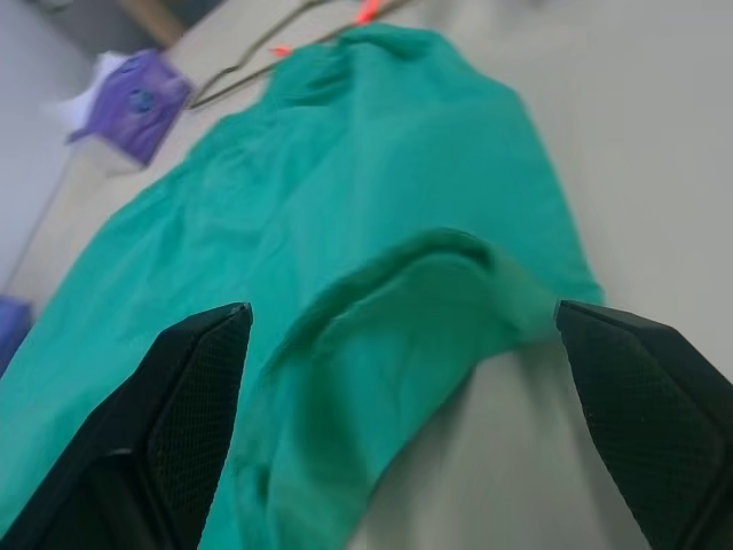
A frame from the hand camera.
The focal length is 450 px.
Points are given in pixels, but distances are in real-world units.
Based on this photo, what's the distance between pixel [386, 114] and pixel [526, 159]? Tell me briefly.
It's about 74mm.

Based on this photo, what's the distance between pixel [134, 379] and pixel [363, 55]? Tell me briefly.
It's about 245mm.

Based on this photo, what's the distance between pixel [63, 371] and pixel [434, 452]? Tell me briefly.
It's about 274mm.

